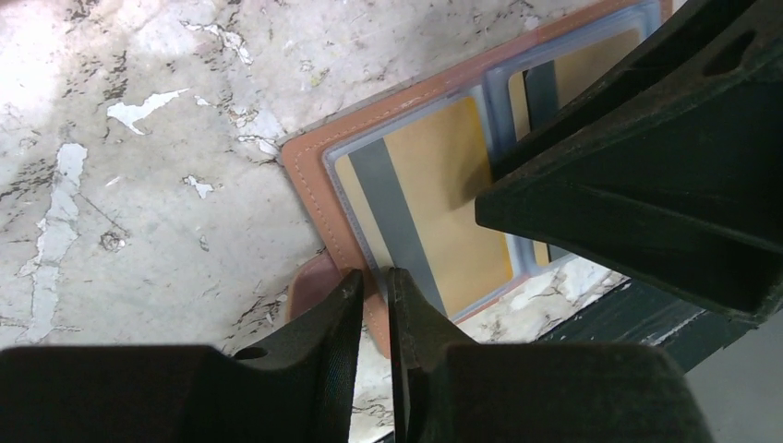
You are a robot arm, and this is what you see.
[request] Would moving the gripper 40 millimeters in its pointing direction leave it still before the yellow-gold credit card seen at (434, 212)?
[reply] no
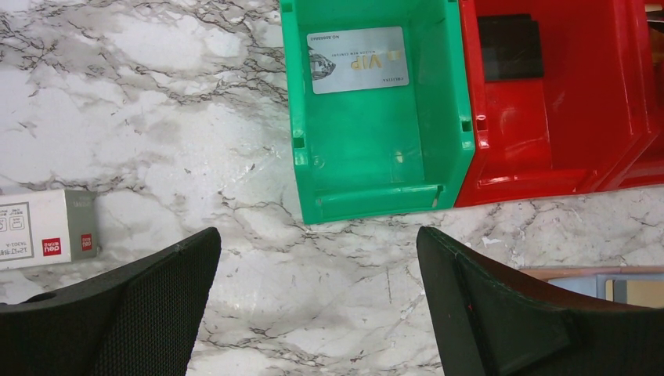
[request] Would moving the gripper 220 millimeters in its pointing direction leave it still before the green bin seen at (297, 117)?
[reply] no
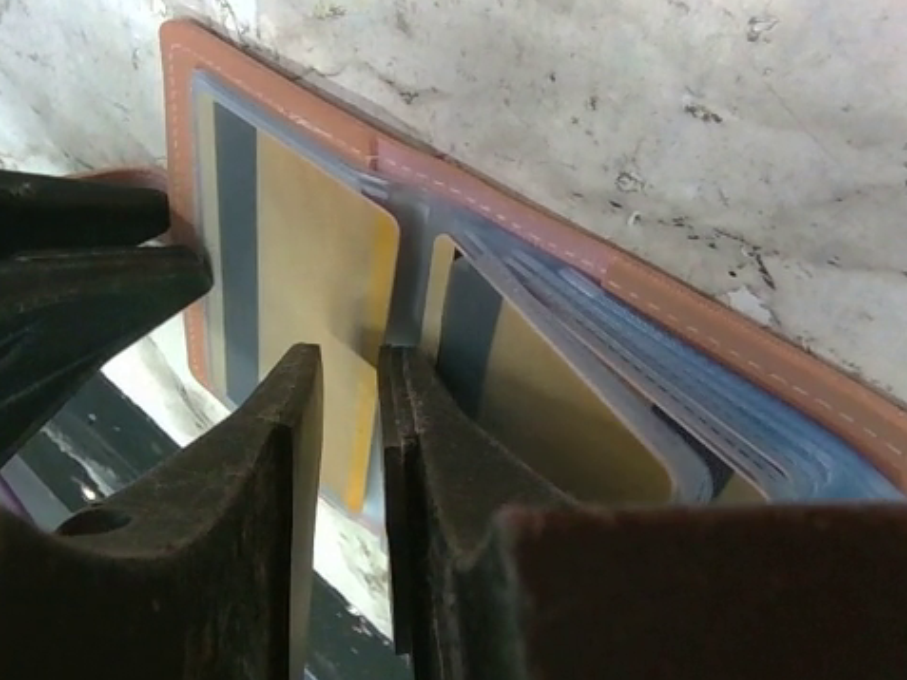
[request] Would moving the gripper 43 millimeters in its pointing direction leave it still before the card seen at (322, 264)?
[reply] no
